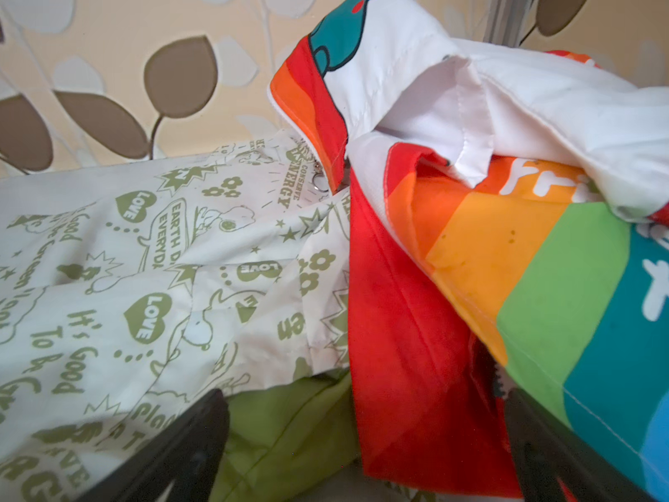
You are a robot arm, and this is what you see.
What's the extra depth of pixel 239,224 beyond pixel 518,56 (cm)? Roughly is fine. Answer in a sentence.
My estimate is 8 cm.
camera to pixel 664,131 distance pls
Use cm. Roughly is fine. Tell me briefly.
About 10 cm.
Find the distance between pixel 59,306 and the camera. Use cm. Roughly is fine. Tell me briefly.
Around 18 cm.
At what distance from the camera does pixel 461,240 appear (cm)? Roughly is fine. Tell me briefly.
12 cm from the camera.
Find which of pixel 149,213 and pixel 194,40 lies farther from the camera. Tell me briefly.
Pixel 194,40, by depth.
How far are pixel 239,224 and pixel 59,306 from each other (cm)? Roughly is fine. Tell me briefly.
approx 11 cm
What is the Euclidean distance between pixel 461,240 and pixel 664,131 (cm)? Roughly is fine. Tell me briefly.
Somewhere around 9 cm.
